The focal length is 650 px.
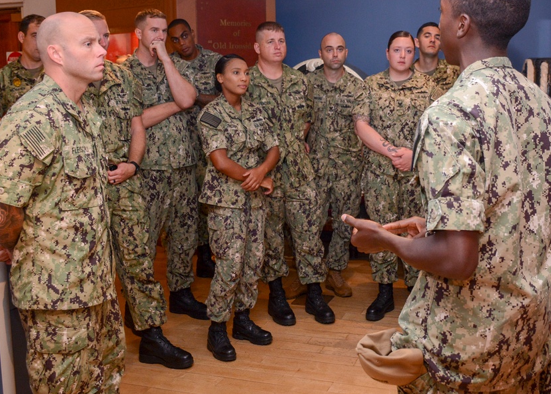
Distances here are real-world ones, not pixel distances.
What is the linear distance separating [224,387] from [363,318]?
1139 mm

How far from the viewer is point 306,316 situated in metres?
3.96

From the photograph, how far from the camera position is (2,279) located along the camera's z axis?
228 centimetres

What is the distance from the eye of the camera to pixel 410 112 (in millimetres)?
3818

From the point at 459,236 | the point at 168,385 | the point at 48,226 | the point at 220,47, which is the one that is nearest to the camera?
the point at 459,236

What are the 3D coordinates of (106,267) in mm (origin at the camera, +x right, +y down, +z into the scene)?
(-571, 239, 2206)

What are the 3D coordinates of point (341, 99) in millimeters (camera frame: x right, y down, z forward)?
(442, -656, 4318)

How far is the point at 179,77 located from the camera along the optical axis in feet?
11.5

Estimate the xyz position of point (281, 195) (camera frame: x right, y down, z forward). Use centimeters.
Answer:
(4, -1, 382)

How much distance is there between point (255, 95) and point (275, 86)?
136 mm

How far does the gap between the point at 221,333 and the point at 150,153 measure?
3.41 feet

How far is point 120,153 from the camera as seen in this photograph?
3047 millimetres

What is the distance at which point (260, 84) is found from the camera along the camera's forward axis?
381 centimetres

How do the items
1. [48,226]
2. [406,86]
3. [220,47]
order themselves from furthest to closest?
[220,47]
[406,86]
[48,226]

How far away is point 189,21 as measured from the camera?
4.87m

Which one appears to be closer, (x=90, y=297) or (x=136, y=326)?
(x=90, y=297)

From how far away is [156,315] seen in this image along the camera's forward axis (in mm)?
3234

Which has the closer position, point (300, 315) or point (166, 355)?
point (166, 355)

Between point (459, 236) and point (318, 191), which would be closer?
point (459, 236)

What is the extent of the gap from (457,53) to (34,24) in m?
3.10

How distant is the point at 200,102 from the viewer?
12.9 feet

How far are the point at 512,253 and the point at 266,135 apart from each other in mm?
2260

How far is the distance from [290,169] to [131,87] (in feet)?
3.57
